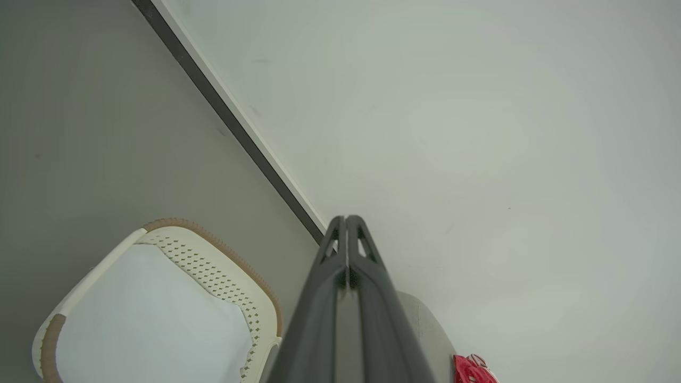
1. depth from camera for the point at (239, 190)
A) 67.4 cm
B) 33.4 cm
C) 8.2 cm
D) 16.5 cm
A
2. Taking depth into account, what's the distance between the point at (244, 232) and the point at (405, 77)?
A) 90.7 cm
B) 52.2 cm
B
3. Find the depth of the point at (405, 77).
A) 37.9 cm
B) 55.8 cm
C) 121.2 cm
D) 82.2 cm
B
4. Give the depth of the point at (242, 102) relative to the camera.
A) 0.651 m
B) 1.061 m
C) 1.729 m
A
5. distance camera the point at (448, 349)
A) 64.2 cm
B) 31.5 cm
A
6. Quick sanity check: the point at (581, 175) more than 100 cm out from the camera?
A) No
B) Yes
A
